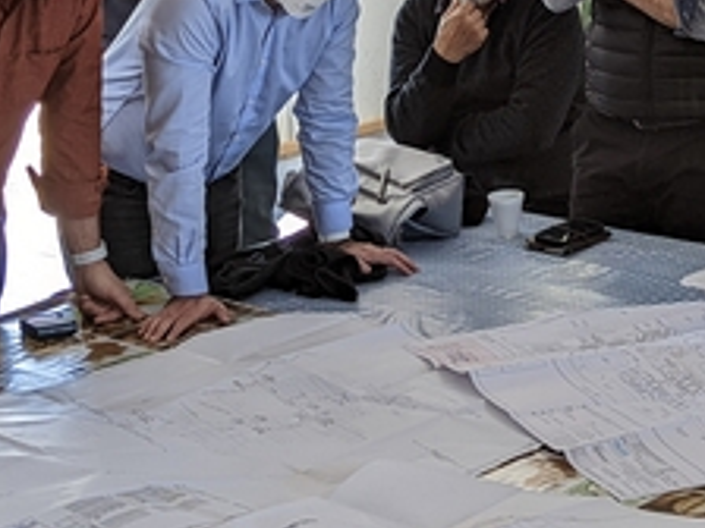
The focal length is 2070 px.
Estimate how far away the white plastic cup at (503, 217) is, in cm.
389.8
